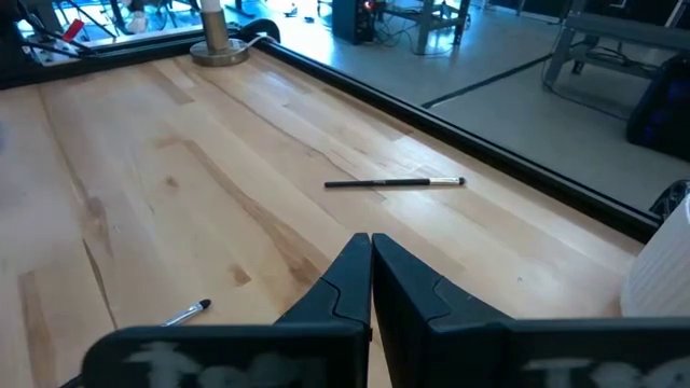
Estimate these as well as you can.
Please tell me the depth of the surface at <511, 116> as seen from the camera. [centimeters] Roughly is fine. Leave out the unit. 232
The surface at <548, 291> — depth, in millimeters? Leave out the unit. 253
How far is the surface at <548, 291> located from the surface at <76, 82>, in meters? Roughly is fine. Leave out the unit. 0.67
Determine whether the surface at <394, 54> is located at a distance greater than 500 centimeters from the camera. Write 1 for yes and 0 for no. 0
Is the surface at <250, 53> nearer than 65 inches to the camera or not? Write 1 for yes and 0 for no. 1
